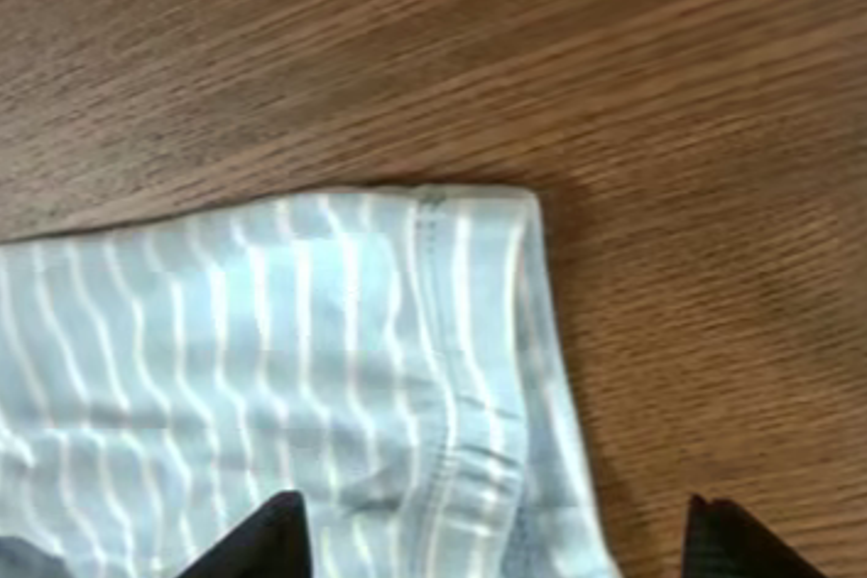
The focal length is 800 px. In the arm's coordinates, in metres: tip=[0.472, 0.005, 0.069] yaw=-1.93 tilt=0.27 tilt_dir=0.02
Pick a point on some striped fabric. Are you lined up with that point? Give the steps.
Striped fabric: pixel (20, 434)
Where the gripper would land: (555, 338)
Gap right in the picture ≈ -0.131 m
Gap up in the picture ≈ -0.031 m
Picture right, in the arm's axes = (cos(yaw), sin(yaw)) = (cos(-1.93), sin(-1.93)) = (-0.352, -0.936)
Picture up, in the arm's axes = (-sin(yaw), cos(yaw)) = (0.936, -0.352)
Move = gap right × picture right + gap up × picture up = -0.131 × (-0.352, -0.936) + (-0.031) × (0.936, -0.352) = (0.017, 0.134) m
New position = tip + move = (0.472, 0.005) + (0.017, 0.134) = (0.489, 0.139) m
Distance to move = √(0.017² + 0.134²) = 0.135 m
Lined up (within 0.02 m)? 0.135 ≥ 0.02, so no
